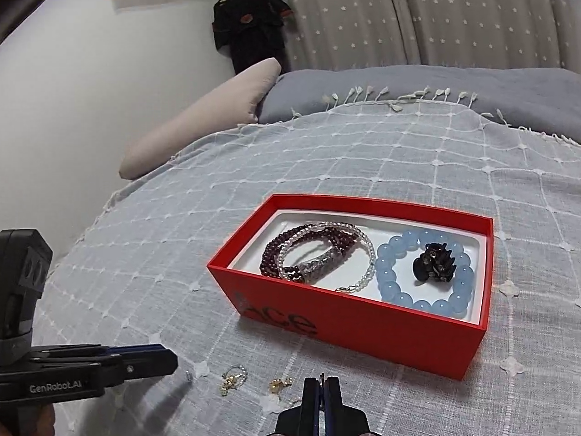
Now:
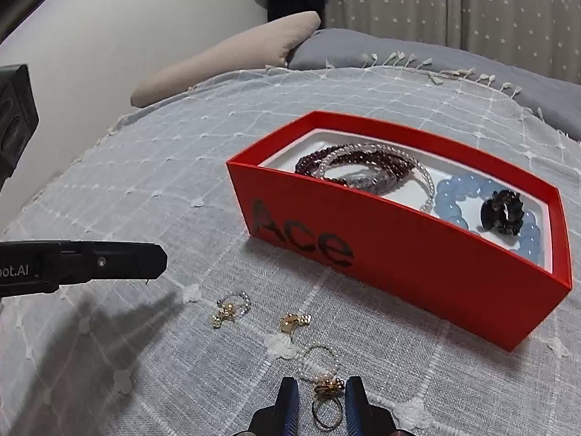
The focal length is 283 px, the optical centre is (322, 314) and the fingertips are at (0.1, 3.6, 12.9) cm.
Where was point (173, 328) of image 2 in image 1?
[192, 399]
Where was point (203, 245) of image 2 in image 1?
[204, 326]
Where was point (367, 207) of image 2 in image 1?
[311, 297]
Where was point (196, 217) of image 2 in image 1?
[195, 301]
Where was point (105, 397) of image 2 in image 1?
out of view
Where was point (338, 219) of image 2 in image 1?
[296, 304]
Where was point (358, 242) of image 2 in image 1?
[317, 319]
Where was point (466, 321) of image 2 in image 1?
[416, 364]
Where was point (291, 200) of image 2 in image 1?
[260, 293]
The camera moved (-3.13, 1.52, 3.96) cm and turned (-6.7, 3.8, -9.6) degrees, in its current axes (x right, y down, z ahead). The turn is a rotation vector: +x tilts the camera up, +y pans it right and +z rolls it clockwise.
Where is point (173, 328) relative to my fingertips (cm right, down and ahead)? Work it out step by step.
Match in image 1: (192, 399)
Lens distortion: too large to triangulate
Estimated depth ≈ 14.8 cm
Right of the camera ≈ -8.7 cm
Down from the camera ≈ 0.8 cm
From the fingertips = (right, down, depth) − fingertips = (-8.7, 0.8, 14.8) − (0.1, 3.6, 12.9) = (-8.8, -2.8, 1.9) cm
Is that point where the fingertips would close? no
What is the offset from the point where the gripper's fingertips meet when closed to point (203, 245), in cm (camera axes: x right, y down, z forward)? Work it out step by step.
Match in image 1: (204, 326)
Lens distortion: too large to triangulate
Estimated depth ≈ 18.3 cm
Right of the camera ≈ -8.5 cm
Down from the camera ≈ -4.9 cm
From the fingertips = (right, down, depth) − fingertips = (-8.5, -4.9, 18.3) − (0.1, 3.6, 12.9) = (-8.6, -8.5, 5.4) cm
Is that point where the fingertips would close? no
